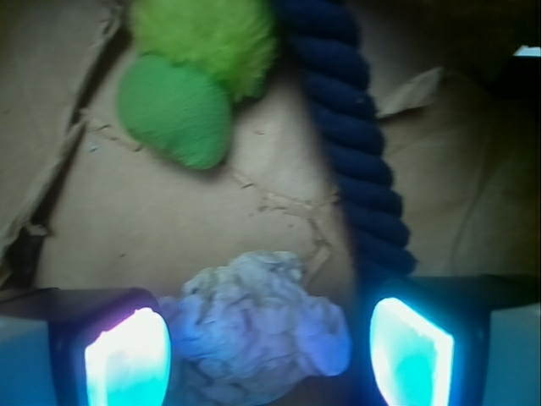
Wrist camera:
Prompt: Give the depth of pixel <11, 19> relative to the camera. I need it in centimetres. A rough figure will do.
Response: Looks like 10 cm.

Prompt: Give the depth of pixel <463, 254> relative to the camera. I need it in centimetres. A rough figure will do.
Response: Looks like 10 cm.

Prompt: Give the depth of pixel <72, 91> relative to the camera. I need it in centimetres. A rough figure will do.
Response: Looks like 10 cm.

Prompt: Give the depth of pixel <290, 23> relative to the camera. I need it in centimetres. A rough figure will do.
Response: Looks like 7 cm.

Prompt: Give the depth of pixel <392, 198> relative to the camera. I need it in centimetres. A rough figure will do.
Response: Looks like 8 cm.

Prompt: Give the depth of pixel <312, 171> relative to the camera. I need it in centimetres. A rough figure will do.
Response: Looks like 10 cm.

